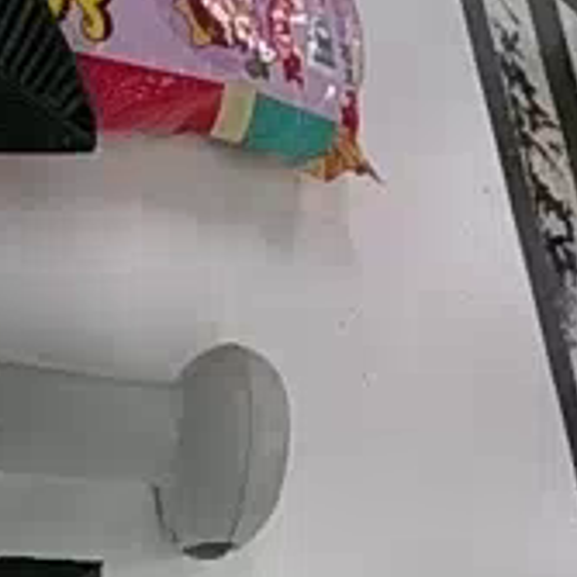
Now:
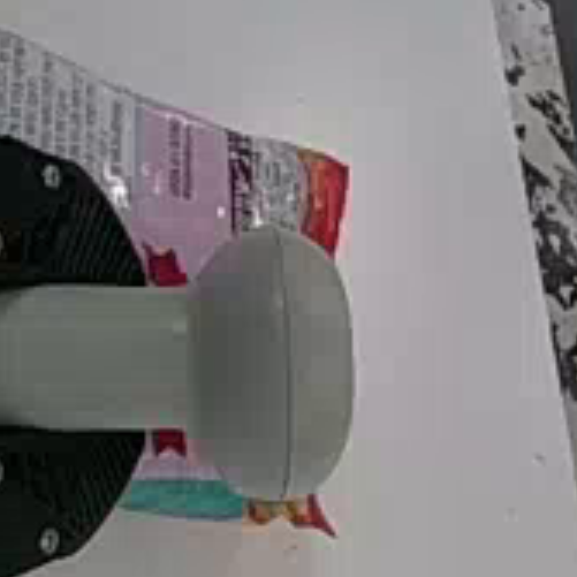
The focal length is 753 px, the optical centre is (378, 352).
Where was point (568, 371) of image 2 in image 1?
hidden
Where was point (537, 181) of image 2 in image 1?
hidden
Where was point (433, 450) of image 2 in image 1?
[421, 171]
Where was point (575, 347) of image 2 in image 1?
hidden
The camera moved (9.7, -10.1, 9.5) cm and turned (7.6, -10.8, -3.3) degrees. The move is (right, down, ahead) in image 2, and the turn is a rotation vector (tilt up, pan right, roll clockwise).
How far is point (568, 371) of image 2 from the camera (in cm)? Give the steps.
In image 1: hidden, so can't triangulate
Estimated depth ≈ 186.3 cm
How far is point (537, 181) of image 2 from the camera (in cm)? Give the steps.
In image 1: hidden, so can't triangulate
Estimated depth ≈ 205.5 cm
